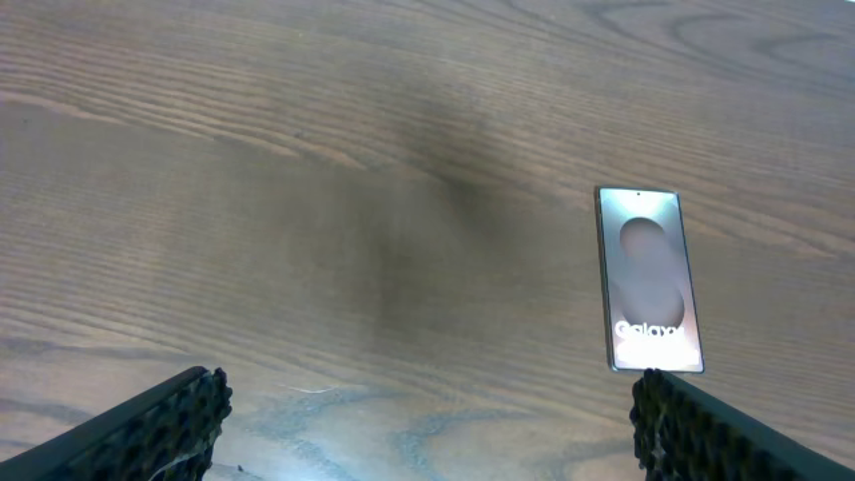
How much left-right adjustment before the fingers are lined up with the phone? Answer in metres.
Right by 0.189 meters.
Distance the end effector must still advance to draw level with the phone? Answer in metres.
0.245 meters.
